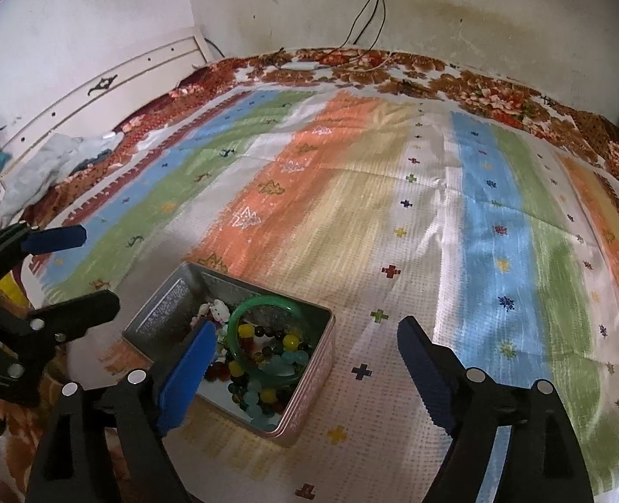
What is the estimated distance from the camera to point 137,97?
782 mm

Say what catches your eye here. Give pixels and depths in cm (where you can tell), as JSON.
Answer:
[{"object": "green bangle", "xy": [244, 307]}, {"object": "metal tin", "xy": [160, 304], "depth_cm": 19.5}, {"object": "striped bedspread", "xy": [356, 195], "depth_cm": 36.1}]

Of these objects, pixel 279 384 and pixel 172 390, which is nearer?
pixel 172 390

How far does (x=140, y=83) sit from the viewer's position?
0.78 metres

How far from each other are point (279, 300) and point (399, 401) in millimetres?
122

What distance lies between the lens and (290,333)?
0.22m

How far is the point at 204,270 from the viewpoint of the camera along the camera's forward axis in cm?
20.8

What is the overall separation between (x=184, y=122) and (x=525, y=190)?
834 millimetres

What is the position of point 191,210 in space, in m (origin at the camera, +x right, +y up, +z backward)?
(-0.171, 0.059, -0.361)

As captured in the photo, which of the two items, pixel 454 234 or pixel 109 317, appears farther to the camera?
pixel 454 234

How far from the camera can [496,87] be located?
0.64m

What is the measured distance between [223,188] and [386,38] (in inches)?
36.98

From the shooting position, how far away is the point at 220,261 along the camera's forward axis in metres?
0.30

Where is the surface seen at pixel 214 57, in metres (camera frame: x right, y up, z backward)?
(-0.492, 1.004, -1.055)

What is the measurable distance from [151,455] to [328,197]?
0.35 metres

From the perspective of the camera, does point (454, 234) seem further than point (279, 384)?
Yes

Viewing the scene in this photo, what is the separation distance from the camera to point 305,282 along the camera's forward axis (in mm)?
271

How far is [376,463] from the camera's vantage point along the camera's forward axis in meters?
0.14
